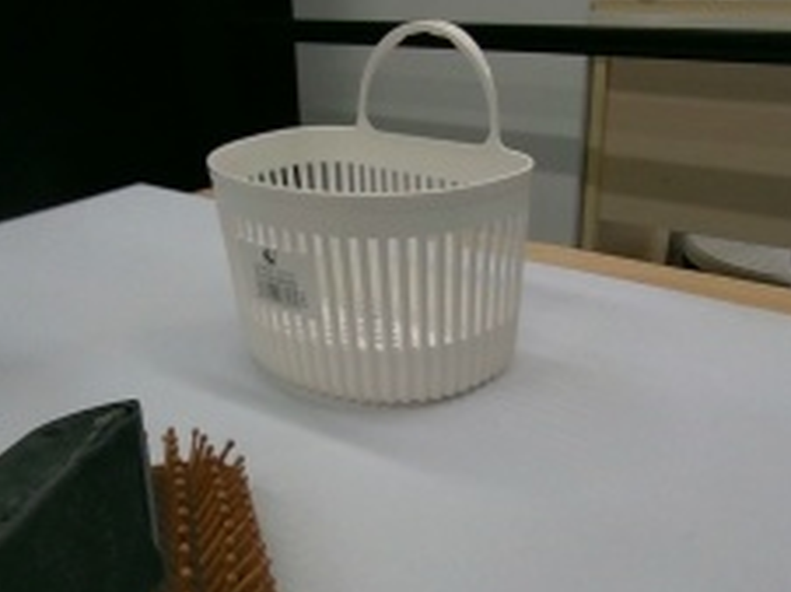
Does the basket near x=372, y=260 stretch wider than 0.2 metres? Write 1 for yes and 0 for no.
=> 0
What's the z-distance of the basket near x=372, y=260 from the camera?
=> 0.316 metres
